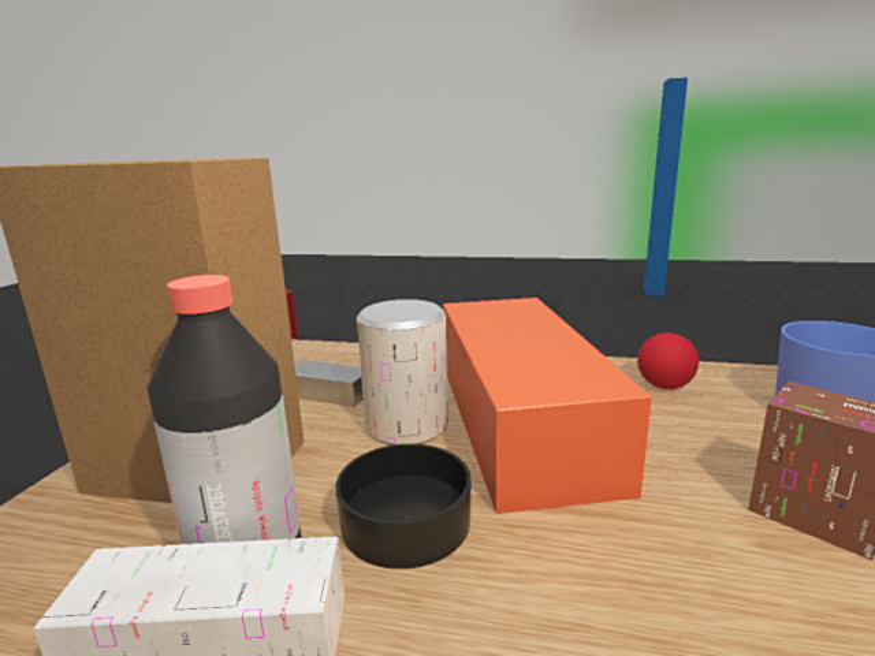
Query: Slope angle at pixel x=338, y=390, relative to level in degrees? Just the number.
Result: 90
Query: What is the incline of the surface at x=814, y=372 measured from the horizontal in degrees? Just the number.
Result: 86
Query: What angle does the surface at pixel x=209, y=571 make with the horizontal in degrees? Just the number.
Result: 0
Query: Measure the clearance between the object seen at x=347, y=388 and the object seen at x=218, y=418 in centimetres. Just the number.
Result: 16.6
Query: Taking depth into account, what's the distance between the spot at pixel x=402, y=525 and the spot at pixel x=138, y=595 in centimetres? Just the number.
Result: 13.4
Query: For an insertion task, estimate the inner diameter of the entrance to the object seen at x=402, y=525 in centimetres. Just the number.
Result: 8.3
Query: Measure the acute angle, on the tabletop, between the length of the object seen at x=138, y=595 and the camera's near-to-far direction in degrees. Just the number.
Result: 88
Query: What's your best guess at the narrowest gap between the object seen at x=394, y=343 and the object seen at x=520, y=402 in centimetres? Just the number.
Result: 1.4
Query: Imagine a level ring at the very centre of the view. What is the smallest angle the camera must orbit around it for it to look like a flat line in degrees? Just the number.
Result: 19
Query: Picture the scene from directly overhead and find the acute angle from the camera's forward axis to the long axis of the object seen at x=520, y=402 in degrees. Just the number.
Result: 7
